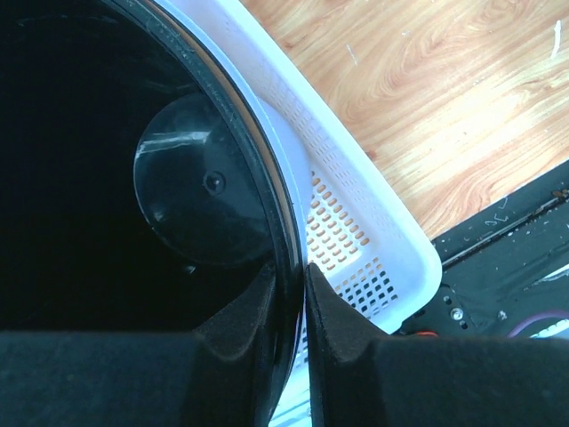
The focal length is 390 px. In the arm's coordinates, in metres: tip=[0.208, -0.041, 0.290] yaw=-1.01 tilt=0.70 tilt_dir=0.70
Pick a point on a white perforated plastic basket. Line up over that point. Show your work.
White perforated plastic basket: pixel (372, 253)
Spot straight below the gripper: (324, 190)
Offset right in the picture ≈ 0.055 m
Offset up in the picture ≈ -0.066 m
Picture right, in the arm's axes = (cos(yaw), sin(yaw)) = (cos(-1.01), sin(-1.01)) = (0.532, -0.847)
Picture up, in the arm's axes = (-sin(yaw), cos(yaw)) = (0.847, 0.532)
Move = offset right × picture right + offset up × picture up = 0.055 × (0.532, -0.847) + (-0.066) × (0.847, 0.532) = (-0.027, -0.082) m
Goal = tip + move = (0.208, -0.041) + (-0.027, -0.082) = (0.181, -0.123) m
Distance to move = √((-0.027)² + (-0.082)²) = 0.086 m
Lined up before moving (within 0.02 m)? 0.086 ≥ 0.02, so no
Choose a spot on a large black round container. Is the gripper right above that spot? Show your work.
Large black round container: pixel (48, 77)
Spot straight below the gripper: (324, 190)
Offset right in the picture ≈ -0.117 m
Offset up in the picture ≈ 0.075 m
Picture right, in the arm's axes = (cos(yaw), sin(yaw)) = (cos(-1.01), sin(-1.01)) = (0.532, -0.847)
Picture up, in the arm's axes = (-sin(yaw), cos(yaw)) = (0.847, 0.532)
Move = offset right × picture right + offset up × picture up = -0.117 × (0.532, -0.847) + 0.075 × (0.847, 0.532) = (0.001, 0.139) m
Goal = tip + move = (0.208, -0.041) + (0.001, 0.139) = (0.209, 0.098) m
Distance to move = √(0.001² + 0.139²) = 0.139 m
Lined up (within 0.02 m)? 0.139 ≥ 0.02, so no
